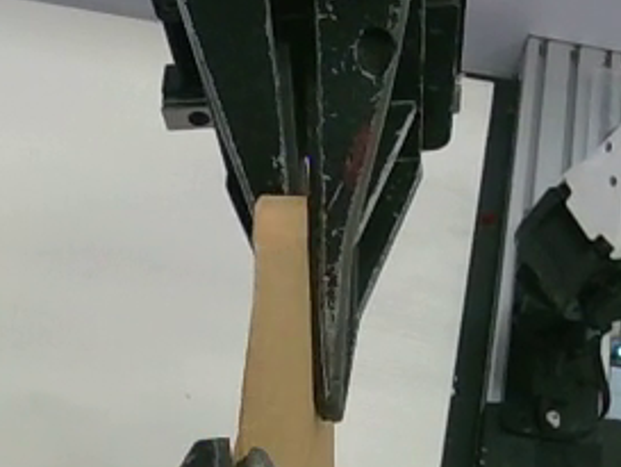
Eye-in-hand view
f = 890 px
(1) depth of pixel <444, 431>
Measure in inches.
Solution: Approximately 26.3 inches
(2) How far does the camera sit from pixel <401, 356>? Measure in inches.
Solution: Approximately 27.6 inches
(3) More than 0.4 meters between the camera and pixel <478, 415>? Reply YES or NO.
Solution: YES
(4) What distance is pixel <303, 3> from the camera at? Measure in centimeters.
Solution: Approximately 18.6 centimeters
